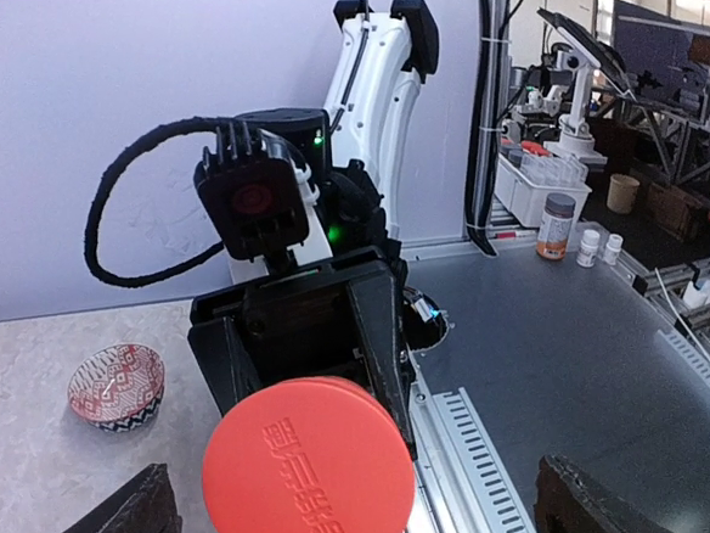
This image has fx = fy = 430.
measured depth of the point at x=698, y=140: 258 cm
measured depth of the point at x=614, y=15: 315 cm
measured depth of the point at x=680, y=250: 237 cm
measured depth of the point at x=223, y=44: 52 cm
